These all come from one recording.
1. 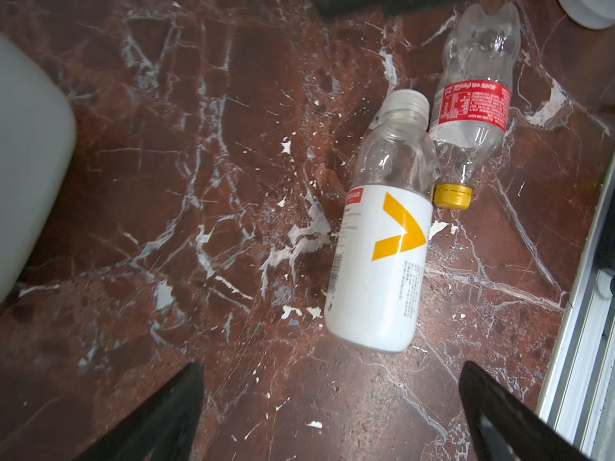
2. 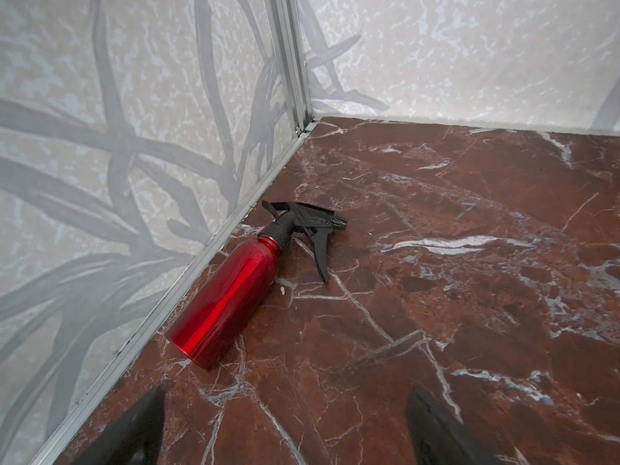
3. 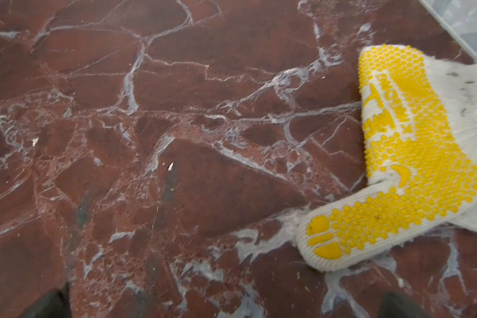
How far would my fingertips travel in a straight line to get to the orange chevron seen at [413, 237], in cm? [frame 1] 10.7
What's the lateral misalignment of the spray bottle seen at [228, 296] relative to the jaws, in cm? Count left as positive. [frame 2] 4.4
